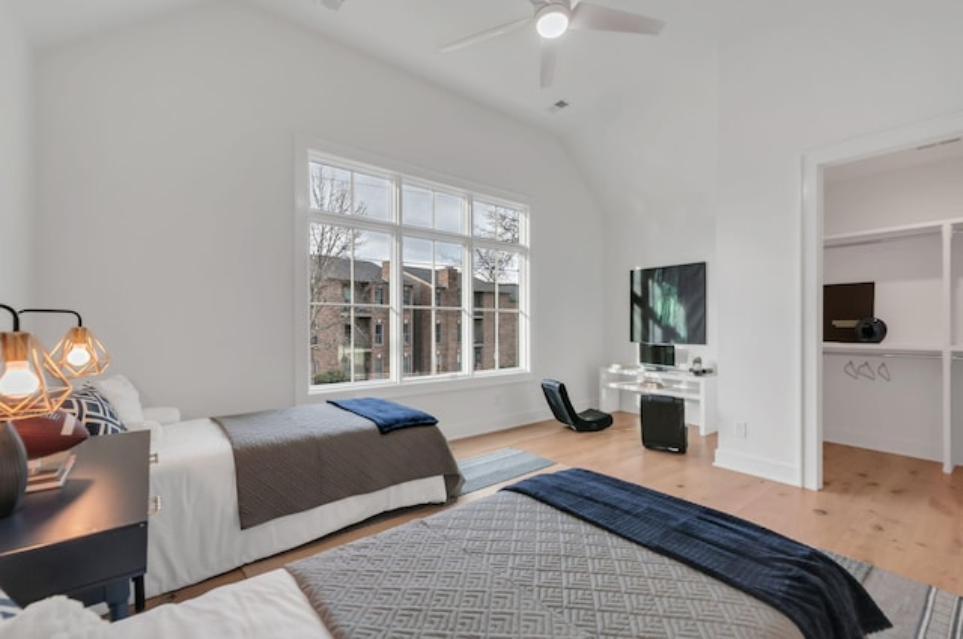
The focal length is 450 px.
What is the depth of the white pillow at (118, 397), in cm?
254.9
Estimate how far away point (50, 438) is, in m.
1.322
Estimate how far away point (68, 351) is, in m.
1.945
